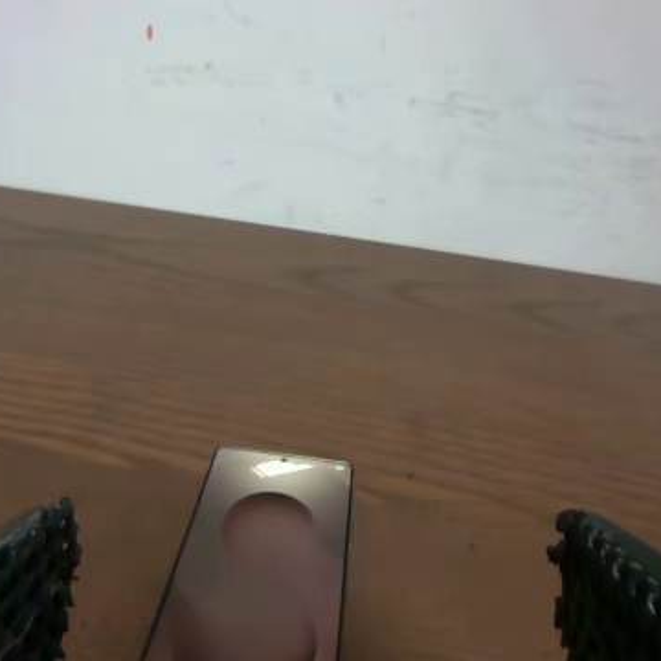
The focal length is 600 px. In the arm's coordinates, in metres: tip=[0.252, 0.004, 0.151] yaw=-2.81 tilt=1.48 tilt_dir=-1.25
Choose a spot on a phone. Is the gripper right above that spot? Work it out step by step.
Phone: at (250, 604)
Going straight down, the gripper lands: below the image
Gap right in the image: about -0.013 m
Gap up in the image: about 0.095 m
Image right, in the arm's axes = (cos(yaw), sin(yaw)) = (cos(-2.81), sin(-2.81)) = (-0.946, -0.326)
Image up, in the arm's axes = (-sin(yaw), cos(yaw)) = (0.326, -0.946)
Move = gap right * image right + gap up * image up = -0.013 * (-0.946, -0.326) + 0.095 * (0.326, -0.946) = (0.043, -0.086) m
Target = tip + move = (0.252, 0.004) + (0.043, -0.086) = (0.295, -0.082) m
Length of the move = sqrt(0.043^2 + (-0.086)^2) = 0.096 m
Lined up (within 0.02 m)? 0.096 >= 0.02, so no
